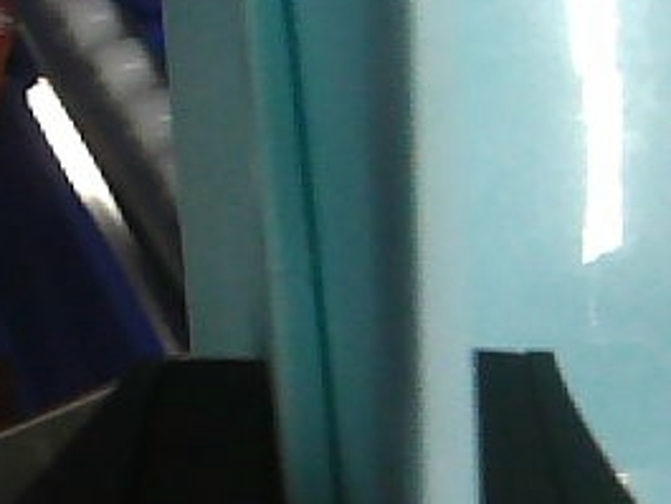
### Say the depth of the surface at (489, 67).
0.168 m

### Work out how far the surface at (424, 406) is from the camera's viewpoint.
0.080 m

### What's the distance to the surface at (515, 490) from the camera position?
0.088 m

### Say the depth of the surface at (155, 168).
0.518 m

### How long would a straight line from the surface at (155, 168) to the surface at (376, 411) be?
0.441 m

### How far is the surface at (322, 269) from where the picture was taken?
0.094 m

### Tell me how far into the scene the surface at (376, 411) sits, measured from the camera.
0.086 m

